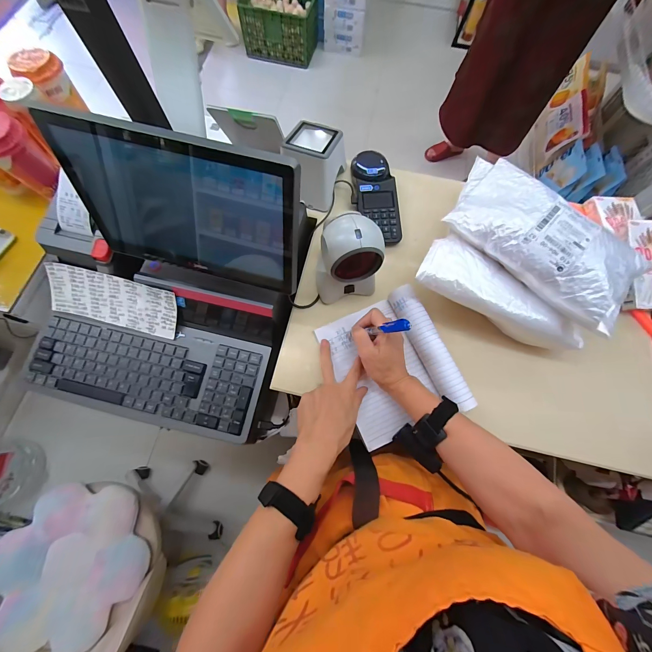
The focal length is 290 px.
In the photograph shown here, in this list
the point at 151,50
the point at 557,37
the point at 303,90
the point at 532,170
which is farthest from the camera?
the point at 303,90

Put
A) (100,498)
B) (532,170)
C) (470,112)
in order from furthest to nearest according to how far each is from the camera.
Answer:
(532,170) → (470,112) → (100,498)

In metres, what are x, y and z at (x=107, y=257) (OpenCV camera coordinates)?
(-0.343, -0.107, 0.460)

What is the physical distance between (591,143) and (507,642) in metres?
1.940

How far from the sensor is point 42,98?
20.26 inches

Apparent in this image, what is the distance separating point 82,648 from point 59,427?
2.674 ft

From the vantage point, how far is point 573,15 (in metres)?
0.941

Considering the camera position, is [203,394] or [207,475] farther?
[207,475]

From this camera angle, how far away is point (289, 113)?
69.07 inches

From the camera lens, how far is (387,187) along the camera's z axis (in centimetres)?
55.4

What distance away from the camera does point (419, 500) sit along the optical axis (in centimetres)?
37.6

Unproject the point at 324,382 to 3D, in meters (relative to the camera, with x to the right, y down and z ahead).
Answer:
(-0.001, 0.083, 0.429)

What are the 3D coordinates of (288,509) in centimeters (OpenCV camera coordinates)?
(-4.0, 19.4, 30.9)

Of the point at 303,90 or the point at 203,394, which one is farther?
the point at 303,90

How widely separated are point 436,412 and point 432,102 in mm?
1882

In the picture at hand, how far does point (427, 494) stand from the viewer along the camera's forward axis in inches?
15.06

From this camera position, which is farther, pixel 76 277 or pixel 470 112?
pixel 470 112

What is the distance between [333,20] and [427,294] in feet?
7.420

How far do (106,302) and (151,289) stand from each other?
0.322 ft

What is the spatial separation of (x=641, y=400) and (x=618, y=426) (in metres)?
0.060

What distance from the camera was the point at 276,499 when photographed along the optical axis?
1.020 ft

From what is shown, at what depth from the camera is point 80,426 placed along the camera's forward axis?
1.198 m

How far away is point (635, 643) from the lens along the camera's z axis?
0.148 m
